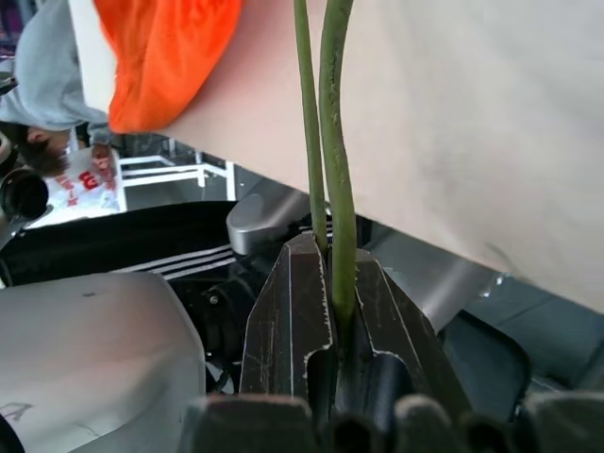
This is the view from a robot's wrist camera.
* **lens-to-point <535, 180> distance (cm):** 11
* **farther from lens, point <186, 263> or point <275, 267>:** point <186, 263>
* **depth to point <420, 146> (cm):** 13
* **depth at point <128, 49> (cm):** 34
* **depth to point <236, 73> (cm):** 22
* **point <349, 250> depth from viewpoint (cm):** 7
